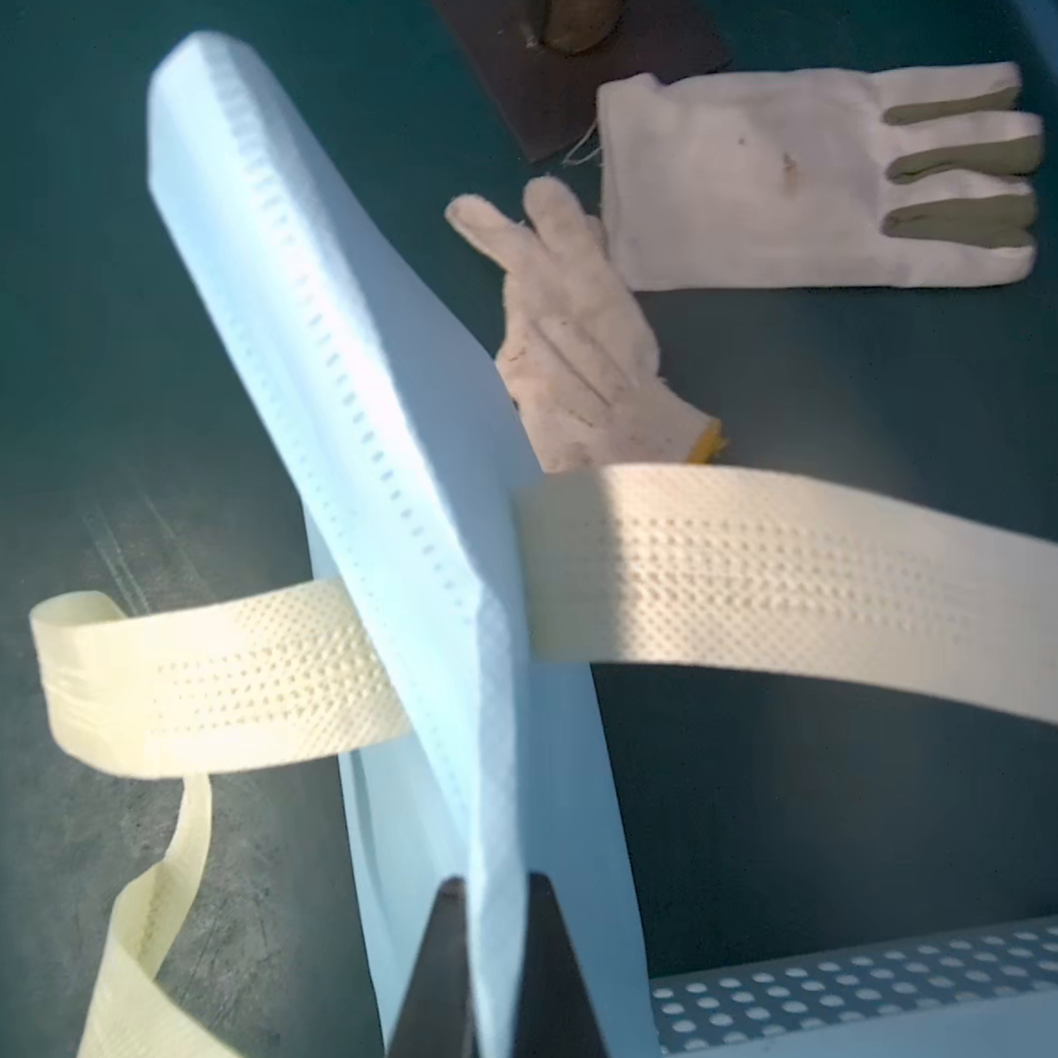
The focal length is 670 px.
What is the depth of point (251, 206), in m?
0.073
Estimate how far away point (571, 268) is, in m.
0.380
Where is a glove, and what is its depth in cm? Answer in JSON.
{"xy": [808, 176], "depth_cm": 38.8}
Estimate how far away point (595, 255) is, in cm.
38.1
